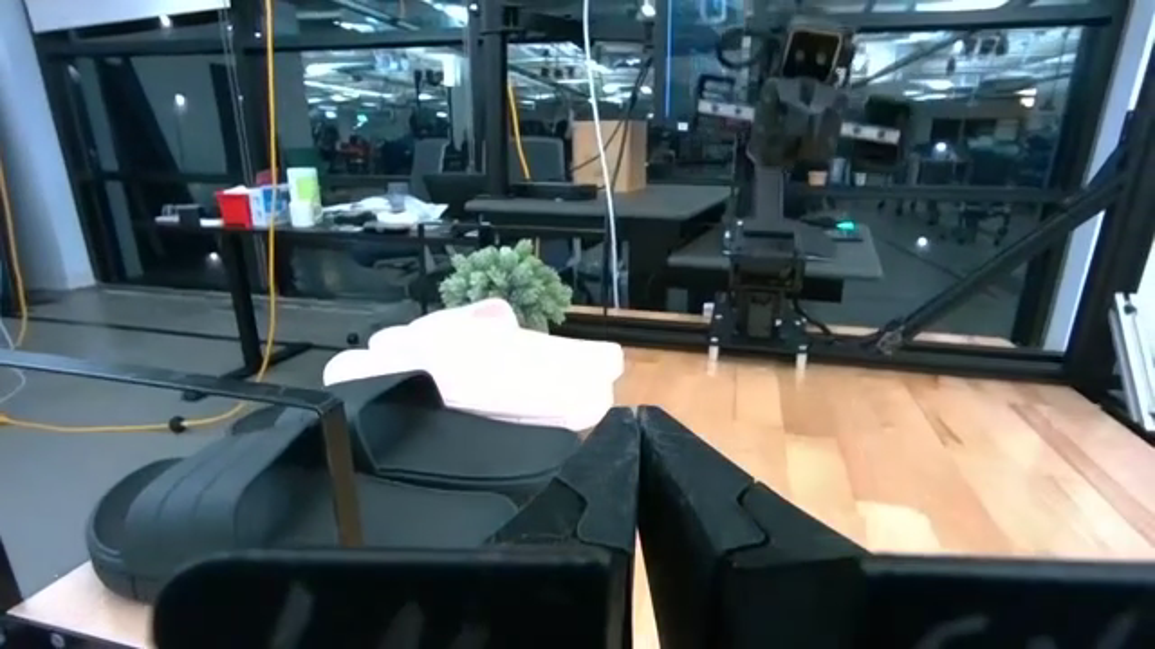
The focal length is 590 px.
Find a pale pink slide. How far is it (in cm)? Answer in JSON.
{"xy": [518, 375], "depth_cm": 50.4}
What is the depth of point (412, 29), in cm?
330.4
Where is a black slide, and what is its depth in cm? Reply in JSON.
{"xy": [426, 444], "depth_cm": 38.5}
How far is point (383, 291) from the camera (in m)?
3.670
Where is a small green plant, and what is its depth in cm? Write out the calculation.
Position in the image: (502, 273)
Edge pixels: (451, 263), (571, 295)
Size in the image = √((571 - 451)² + (295 - 263)²) = 124 px
Actual size ≈ 14.9 cm
Depth = focal length · actual size / size in the image = 590 · 14.9 / 124 = 70.9 cm
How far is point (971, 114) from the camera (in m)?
3.148
